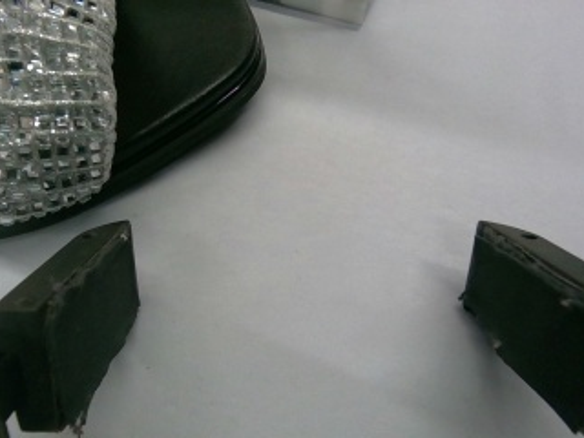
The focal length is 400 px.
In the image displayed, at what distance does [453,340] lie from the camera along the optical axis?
104 mm

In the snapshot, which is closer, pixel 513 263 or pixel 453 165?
pixel 513 263

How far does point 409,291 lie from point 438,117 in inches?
2.68

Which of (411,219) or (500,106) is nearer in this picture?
(411,219)

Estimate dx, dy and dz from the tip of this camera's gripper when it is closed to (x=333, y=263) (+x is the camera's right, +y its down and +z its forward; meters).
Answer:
(0.010, 0.006, 0.000)

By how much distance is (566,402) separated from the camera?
68 mm

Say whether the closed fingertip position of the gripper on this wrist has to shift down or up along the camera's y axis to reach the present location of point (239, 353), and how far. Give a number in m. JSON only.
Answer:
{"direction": "down", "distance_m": 0.027}

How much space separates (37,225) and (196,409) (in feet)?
0.226

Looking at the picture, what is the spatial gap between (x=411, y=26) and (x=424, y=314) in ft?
0.411

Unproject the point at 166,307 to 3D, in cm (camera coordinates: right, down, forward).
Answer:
(-3.3, 2.4, 10.3)

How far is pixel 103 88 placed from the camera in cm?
8.5

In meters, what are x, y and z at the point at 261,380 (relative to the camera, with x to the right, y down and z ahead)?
(-0.007, 0.039, 0.096)

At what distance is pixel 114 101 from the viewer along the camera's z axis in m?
0.089

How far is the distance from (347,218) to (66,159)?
0.253 ft

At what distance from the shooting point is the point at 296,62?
15.5 centimetres

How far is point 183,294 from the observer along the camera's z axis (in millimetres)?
105

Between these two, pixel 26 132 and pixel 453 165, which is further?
pixel 453 165

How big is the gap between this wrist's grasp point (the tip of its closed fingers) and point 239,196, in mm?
24

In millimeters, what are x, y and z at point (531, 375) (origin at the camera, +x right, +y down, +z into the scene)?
(44, 29, 75)

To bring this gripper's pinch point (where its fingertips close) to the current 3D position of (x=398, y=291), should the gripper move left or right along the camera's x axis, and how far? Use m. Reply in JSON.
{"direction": "right", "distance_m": 0.028}

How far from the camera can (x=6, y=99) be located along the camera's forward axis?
0.248ft

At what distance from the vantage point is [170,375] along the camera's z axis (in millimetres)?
95

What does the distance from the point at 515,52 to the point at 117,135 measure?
15.7cm

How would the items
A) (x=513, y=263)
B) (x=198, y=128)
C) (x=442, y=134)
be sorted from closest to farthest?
(x=513, y=263), (x=198, y=128), (x=442, y=134)

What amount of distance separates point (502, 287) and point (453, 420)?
0.037 meters

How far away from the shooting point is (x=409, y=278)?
0.112 m

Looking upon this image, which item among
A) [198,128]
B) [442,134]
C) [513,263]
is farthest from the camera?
[442,134]
